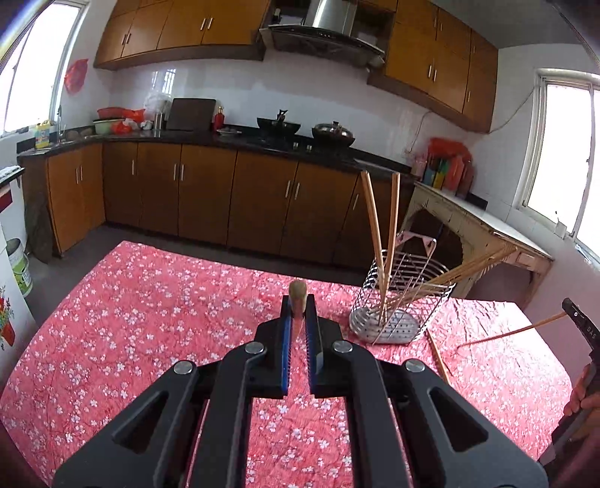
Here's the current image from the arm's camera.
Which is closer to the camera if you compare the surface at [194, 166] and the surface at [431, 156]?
surface at [194, 166]
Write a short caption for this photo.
Robot gripper at a kitchen table
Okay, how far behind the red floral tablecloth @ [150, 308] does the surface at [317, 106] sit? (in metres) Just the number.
1.34
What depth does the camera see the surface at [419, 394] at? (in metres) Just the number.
0.05
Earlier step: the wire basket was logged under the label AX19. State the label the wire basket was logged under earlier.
The wire basket was logged under the label AX19.
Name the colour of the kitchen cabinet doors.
Brown
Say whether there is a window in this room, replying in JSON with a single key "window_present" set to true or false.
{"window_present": true}
